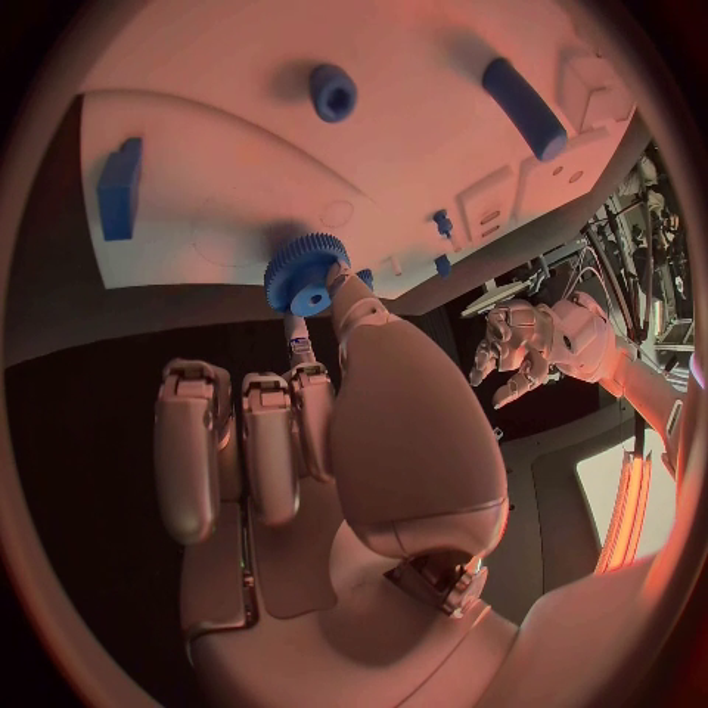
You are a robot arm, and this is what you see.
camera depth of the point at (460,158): 9.6 centimetres
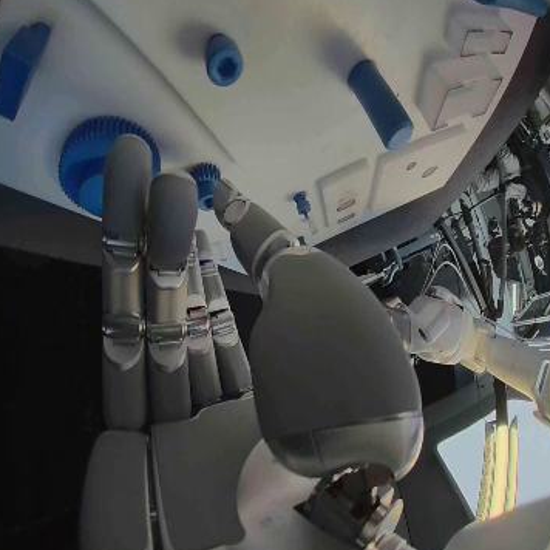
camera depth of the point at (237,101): 9.4 centimetres
